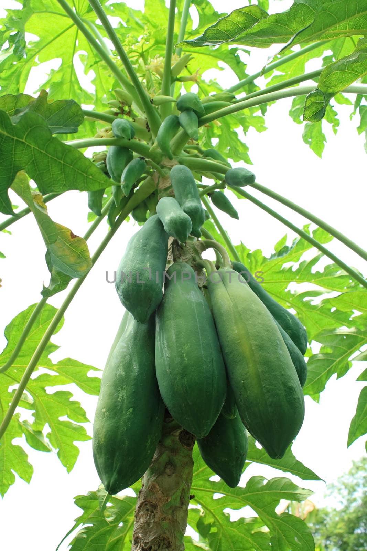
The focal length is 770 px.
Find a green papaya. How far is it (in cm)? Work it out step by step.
Location: (256, 364)
Edge pixels: (223, 268), (284, 451)
Apparent span = sqrt((284 - 223)^2 + (451 - 268)^2) = 193 px
Actual span: about 27.9 cm
Depth = focal length * actual span / apparent span = 770 * 27.9 / 193 = 111.3 cm
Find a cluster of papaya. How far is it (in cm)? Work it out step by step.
Location: (192, 336)
Edge pixels: (181, 96), (230, 485)
Apparent span = sqrt((230 - 181)^2 + (485 - 96)^2) = 392 px
Actual span: about 58.9 cm
Depth = focal length * actual span / apparent span = 770 * 58.9 / 392 = 115.7 cm
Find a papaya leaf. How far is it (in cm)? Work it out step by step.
Location: (55, 241)
Edge pixels: (18, 172), (75, 277)
Apparent span = sqrt((75 - 18)^2 + (277 - 172)^2) = 119 px
Actual span: about 19.0 cm
Depth = focal length * actual span / apparent span = 770 * 19.0 / 119 = 122.9 cm
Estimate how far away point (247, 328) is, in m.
1.141
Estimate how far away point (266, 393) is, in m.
1.084
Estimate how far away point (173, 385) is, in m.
1.099
